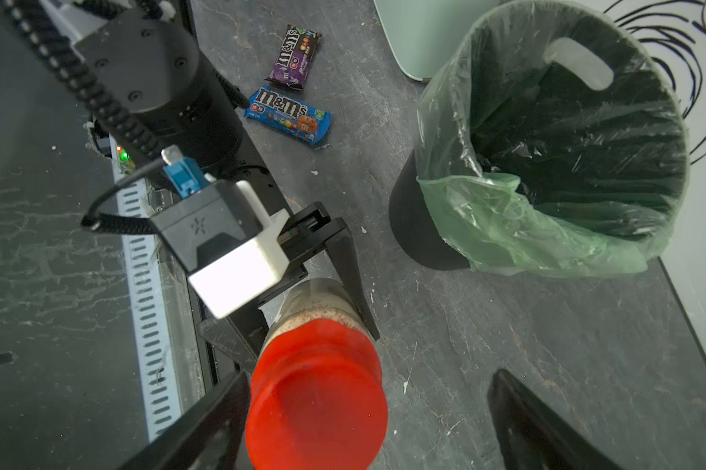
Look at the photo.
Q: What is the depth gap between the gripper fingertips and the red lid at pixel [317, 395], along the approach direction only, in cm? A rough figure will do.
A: 1
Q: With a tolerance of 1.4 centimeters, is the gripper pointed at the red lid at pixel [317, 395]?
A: No
